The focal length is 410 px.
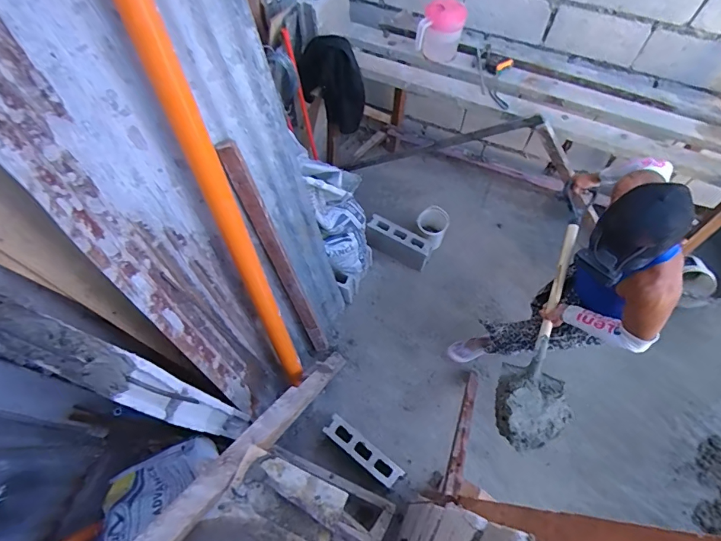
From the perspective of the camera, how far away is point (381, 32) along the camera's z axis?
2034 millimetres

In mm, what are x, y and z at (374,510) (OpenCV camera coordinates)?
(60, 1045, 1804)

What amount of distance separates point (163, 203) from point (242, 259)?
1.465 feet

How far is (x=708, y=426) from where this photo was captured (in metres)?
2.085

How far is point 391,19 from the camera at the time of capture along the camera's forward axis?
7.199 ft

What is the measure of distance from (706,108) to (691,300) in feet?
3.483

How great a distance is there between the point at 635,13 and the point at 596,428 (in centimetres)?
203.5

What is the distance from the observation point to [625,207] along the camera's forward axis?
3.252 feet

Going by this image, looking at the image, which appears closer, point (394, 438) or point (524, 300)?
point (394, 438)

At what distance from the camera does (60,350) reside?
85.6 cm

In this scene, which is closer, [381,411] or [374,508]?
[374,508]

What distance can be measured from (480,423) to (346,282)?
3.220 feet

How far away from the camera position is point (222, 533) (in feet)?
3.579

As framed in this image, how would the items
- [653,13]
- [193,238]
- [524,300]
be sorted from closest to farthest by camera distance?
[193,238]
[653,13]
[524,300]

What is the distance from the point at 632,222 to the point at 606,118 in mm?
1499

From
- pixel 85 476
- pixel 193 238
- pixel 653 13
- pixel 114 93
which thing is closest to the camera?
pixel 114 93

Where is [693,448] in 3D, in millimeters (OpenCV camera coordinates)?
(1653, 883, 2042)

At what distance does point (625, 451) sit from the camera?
208.2 centimetres

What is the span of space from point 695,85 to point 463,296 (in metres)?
1.535

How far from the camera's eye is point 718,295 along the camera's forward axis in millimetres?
2232

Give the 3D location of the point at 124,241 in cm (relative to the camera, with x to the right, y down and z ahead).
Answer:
(-62.5, -7.6, 110.4)

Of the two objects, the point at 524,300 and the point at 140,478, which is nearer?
the point at 140,478

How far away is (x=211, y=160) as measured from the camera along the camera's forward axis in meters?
1.309
